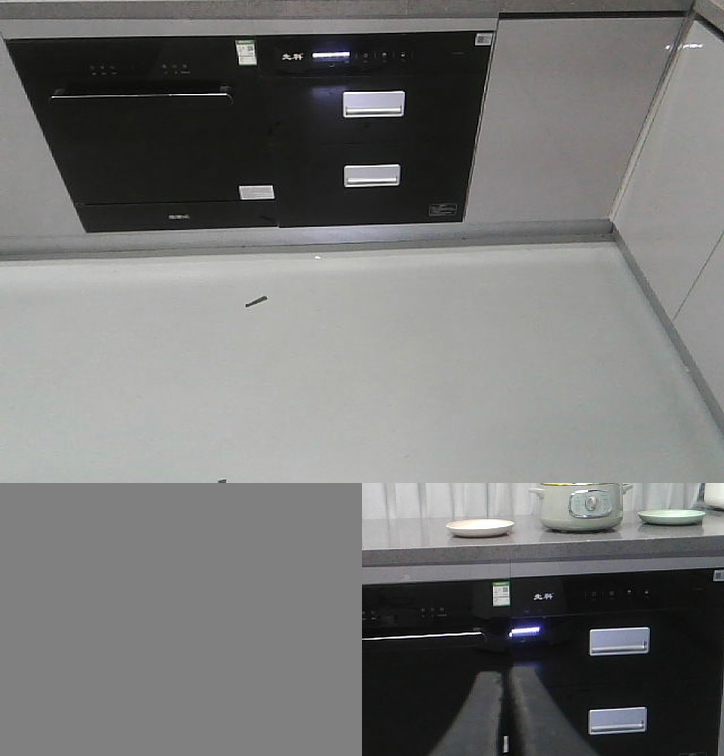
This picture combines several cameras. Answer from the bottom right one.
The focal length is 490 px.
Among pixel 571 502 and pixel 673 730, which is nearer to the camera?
pixel 571 502

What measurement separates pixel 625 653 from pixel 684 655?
0.17m

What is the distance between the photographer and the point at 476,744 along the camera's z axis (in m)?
0.09

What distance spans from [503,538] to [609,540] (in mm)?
281

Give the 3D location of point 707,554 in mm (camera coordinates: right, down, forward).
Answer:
(433, -175, 1341)

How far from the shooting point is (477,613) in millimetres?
1297

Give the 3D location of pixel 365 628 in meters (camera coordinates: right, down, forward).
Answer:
(-0.457, 0.023, 1.256)

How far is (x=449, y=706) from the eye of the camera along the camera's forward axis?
135.8 centimetres

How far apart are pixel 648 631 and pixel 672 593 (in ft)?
0.40

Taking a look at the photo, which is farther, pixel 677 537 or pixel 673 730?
pixel 673 730

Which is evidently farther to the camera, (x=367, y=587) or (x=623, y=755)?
(x=623, y=755)

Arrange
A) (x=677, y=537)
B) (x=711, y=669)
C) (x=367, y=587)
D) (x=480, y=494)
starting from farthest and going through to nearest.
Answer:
(x=480, y=494) → (x=711, y=669) → (x=677, y=537) → (x=367, y=587)

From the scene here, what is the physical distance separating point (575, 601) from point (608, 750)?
46.2 centimetres

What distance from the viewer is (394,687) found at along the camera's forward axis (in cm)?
131.2

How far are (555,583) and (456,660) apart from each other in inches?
13.09

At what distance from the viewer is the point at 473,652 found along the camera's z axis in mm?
1323

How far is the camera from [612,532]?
1.39 meters

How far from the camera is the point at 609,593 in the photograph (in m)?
1.34

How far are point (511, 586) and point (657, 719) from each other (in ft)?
1.90

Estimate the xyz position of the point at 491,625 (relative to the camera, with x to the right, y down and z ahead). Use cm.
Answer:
(-13.6, 1.8, 131.3)

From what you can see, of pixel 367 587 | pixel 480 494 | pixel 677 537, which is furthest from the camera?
pixel 480 494

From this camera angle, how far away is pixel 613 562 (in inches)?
51.61

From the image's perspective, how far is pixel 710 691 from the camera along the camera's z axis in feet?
4.84
